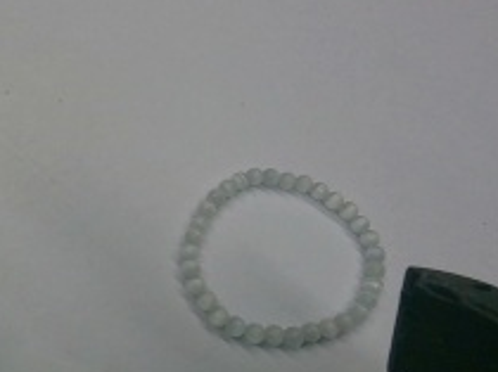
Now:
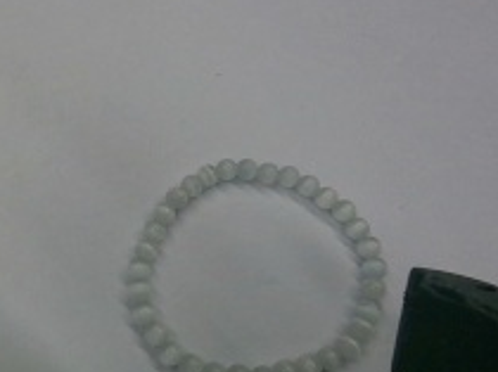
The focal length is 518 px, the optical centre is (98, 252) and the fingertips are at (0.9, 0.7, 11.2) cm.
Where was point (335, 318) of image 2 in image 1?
[347, 292]
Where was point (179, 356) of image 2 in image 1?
[225, 318]
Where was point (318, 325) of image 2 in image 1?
[335, 297]
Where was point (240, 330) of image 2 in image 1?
[272, 300]
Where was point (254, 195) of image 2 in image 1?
[276, 197]
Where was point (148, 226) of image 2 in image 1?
[194, 218]
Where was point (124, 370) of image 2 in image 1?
[180, 330]
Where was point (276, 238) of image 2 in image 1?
[296, 230]
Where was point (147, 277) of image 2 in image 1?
[196, 257]
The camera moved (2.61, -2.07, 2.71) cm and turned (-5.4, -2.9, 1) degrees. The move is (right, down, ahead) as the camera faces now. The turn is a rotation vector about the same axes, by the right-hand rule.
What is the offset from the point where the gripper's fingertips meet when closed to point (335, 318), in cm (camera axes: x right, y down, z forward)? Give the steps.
Same point in image 1: (347, 292)
Lens distortion: small
With the camera's turn undone = (347, 292) rotated by (5.4, 2.9, -1) degrees = (380, 239)
Parallax in y = 239 - 318 = -79 px
Pixels from centre = 239 - 252 = -13 px
Depth = (focal length * move down - pixels from centre * move ahead) / parallax = (518 * (-2.07) - (-13) * 2.71) / (-79) = (-1072.26 - (-35.23)) / (-79) = -1037.03 / (-79) = 13.1 cm
Right of the camera = (x - centre x) * depth / focal length = (335 - 98) * 13.1 / 518 = 6.0 cm
Down from the camera = (y - centre y) * depth / focal length = (318 - 252) * 13.1 / 518 = 1.7 cm
From the fingertips = (right, down, depth) - fingertips = (6.0, 1.7, 13.1) - (0.9, 0.7, 11.2) = (5.1, 1.0, 1.9) cm
Would closing now pinch that exact spot? no
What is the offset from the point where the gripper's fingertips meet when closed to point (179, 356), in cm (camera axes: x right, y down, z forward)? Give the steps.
Same point in image 1: (225, 318)
Lens distortion: small
With the camera's turn undone = (225, 318) rotated by (5.4, 2.9, -1) degrees = (253, 267)
Parallax in y = 267 - 356 = -89 px
Pixels from centre = 267 - 252 = 15 px
Depth = (focal length * move down - pixels from centre * move ahead) / parallax = (518 * (-2.07) - 15 * 2.71) / (-89) = (-1072.26 - 40.65) / (-89) = -1112.91 / (-89) = 12.5 cm
Right of the camera = (x - centre x) * depth / focal length = (179 - 98) * 12.5 / 518 = 2.0 cm
Down from the camera = (y - centre y) * depth / focal length = (356 - 252) * 12.5 / 518 = 2.5 cm
From the fingertips = (right, down, depth) - fingertips = (2.0, 2.5, 12.5) - (0.9, 0.7, 11.2) = (1.1, 1.8, 1.3) cm
Would closing now pinch that exact spot? no
